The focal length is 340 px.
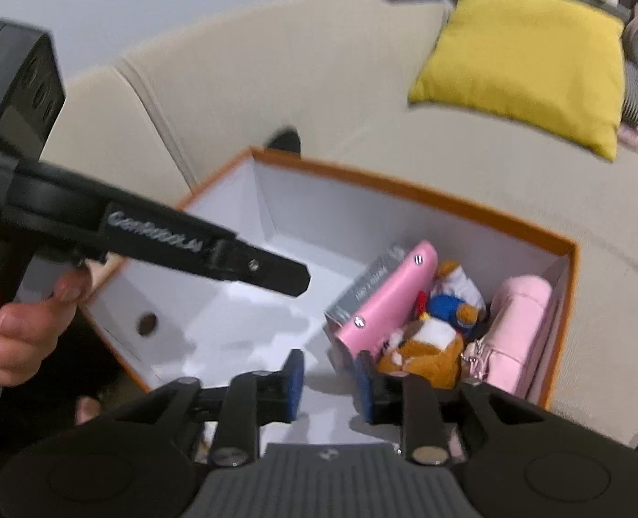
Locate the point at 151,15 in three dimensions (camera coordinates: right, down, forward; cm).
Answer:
(-32.2, -46.6, 45.9)

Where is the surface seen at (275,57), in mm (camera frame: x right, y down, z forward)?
(-71, -319, 464)

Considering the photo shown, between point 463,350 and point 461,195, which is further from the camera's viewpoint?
point 461,195

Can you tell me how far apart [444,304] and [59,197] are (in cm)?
23.5

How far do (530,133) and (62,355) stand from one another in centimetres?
74.8

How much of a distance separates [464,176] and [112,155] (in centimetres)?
46.3

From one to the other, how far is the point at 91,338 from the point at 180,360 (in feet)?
0.321

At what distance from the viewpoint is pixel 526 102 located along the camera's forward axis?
1.607ft

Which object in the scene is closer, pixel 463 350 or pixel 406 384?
pixel 406 384

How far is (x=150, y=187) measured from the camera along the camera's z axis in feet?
1.257

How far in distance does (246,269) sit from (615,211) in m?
0.501

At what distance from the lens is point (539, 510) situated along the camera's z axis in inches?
1.25

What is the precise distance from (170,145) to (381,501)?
448 mm

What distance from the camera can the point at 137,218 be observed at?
3.85 inches

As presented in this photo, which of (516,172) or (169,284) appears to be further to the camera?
(516,172)

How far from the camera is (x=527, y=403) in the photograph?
0.064m

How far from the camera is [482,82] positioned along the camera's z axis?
0.538 metres

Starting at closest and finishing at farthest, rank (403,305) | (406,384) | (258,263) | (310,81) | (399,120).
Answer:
1. (406,384)
2. (258,263)
3. (403,305)
4. (310,81)
5. (399,120)

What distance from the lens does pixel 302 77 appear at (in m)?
0.496

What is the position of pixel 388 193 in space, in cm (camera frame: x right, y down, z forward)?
(5.4, -5.1, 25.6)

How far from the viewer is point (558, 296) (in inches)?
6.74

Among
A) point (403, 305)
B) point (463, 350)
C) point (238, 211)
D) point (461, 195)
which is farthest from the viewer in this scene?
point (461, 195)

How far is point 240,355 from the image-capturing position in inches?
11.51
